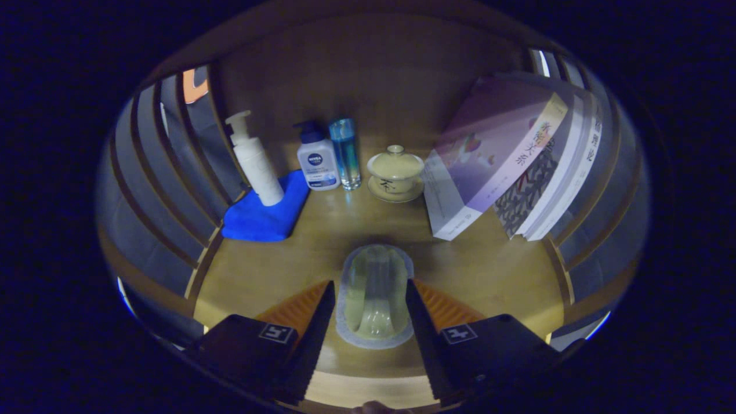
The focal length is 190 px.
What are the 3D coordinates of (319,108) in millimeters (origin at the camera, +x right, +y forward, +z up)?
(-74, 239, 172)

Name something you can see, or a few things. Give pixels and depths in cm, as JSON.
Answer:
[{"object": "blue cloth", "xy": [265, 215], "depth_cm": 25.5}, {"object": "lidded ceramic cup", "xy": [395, 169], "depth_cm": 24.4}, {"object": "wooden counter", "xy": [489, 270], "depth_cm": 17.7}, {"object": "white pump bottle", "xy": [255, 160], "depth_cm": 22.9}]

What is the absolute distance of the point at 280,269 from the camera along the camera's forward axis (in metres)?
0.207

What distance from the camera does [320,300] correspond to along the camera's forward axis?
10.8cm

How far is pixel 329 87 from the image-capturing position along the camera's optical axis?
212 millimetres

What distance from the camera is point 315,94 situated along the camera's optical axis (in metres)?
0.220

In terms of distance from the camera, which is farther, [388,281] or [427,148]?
[427,148]

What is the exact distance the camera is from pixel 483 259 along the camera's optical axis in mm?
190

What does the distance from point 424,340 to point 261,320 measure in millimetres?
93

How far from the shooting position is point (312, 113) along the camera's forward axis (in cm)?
24.6

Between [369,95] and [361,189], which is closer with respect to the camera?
[369,95]

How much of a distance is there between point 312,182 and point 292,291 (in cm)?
20.1

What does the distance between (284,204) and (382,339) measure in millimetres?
251

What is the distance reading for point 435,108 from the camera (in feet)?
0.755

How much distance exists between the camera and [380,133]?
0.273 meters

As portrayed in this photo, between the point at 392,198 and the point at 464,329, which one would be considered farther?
the point at 392,198

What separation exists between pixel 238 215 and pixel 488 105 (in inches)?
15.52

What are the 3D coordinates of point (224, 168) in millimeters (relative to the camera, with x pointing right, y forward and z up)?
(-268, 264, 83)
